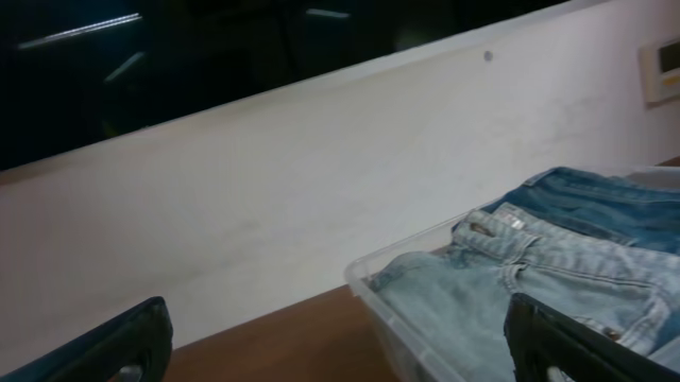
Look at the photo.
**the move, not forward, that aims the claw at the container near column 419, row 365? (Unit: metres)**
Roughly 0.058 m to the right and 0.152 m down.

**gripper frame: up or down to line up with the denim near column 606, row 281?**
In gripper coordinates, pointing straight at the denim near column 606, row 281 requires the gripper to move down.

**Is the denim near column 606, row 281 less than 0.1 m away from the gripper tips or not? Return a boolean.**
False

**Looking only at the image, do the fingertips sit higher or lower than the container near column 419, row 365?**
The fingertips are higher in the image.

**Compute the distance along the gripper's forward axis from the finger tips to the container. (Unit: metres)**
Close to 0.098 m.

